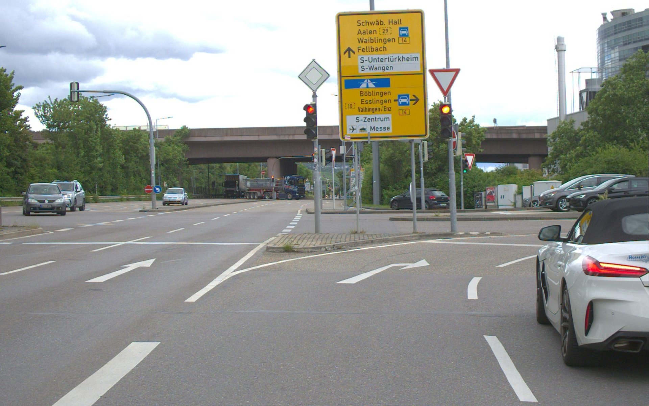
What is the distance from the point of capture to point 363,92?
29.3 meters

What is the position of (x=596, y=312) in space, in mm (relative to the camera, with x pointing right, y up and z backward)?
(1952, -800, -8250)

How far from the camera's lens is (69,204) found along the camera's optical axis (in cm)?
5143

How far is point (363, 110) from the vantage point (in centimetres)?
2927

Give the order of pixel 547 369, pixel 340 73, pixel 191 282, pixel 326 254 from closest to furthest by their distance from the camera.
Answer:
pixel 547 369 → pixel 191 282 → pixel 326 254 → pixel 340 73

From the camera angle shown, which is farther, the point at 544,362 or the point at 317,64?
the point at 317,64

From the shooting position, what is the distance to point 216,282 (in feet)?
52.6

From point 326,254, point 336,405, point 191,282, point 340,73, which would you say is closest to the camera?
point 336,405

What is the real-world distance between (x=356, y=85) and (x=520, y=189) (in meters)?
42.2

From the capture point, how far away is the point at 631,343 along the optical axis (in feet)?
26.3

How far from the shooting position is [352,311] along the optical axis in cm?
1254

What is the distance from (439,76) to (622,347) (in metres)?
22.1

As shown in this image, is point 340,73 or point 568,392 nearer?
point 568,392

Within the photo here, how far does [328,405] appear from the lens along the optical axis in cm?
762

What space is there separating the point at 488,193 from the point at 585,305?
6389cm

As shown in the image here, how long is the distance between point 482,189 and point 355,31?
43.8 metres

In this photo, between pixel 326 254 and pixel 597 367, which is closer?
pixel 597 367

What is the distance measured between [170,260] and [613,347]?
13.5 meters

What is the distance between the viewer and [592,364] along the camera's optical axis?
334 inches

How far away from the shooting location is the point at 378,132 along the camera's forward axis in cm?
2930

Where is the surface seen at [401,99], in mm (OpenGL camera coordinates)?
(1993, 2485, -29256)

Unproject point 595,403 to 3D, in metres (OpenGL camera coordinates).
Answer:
(1.87, -1.38, -7.92)

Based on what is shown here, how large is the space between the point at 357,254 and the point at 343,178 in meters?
39.7
